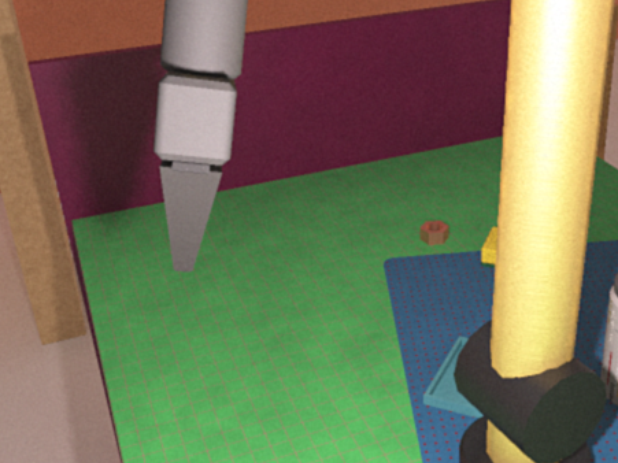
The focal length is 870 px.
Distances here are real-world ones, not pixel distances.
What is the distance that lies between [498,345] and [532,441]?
0.297 ft

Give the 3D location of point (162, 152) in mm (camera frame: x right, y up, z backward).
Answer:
(-86, 47, -522)

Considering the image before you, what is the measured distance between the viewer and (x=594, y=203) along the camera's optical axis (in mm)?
1380

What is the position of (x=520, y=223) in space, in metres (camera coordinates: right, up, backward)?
(0.175, 0.006, -0.706)

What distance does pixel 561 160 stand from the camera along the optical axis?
667mm

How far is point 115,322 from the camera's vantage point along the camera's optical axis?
1181 mm

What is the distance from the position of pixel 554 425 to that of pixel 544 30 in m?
0.36

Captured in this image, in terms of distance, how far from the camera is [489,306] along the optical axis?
1.14 m

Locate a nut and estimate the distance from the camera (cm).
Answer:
[435, 232], 129.2 cm

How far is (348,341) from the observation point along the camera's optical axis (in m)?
1.10

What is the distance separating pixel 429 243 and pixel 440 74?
397 millimetres

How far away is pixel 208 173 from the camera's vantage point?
530 mm

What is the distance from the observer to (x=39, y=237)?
241.5cm

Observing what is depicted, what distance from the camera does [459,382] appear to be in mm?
838

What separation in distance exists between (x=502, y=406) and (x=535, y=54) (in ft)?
1.07
